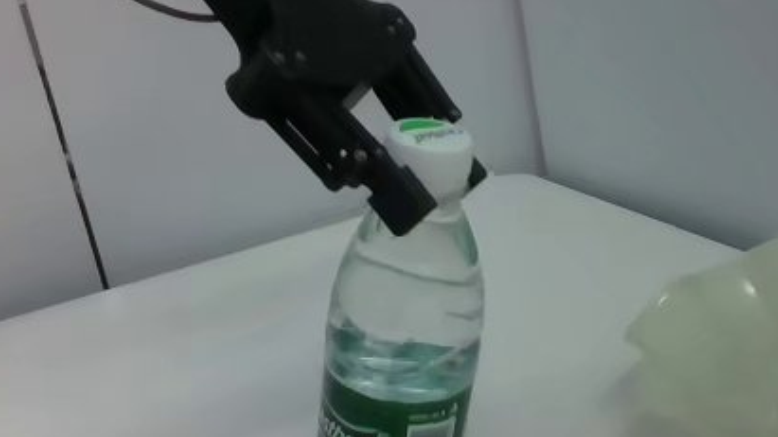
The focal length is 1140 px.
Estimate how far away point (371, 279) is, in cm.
43.0
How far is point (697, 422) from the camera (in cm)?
46.8
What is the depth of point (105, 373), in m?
0.712
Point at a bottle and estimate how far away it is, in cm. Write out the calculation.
Pixel: (406, 314)
Endpoints: (328, 335), (479, 351)
Span in the image = √((479 − 328)² + (351 − 335)²) = 152 px
Real span ≈ 5.9 cm
Distance = focal length × real span ÷ span in the image = 1140 × 5.9 ÷ 152 = 44.2 cm
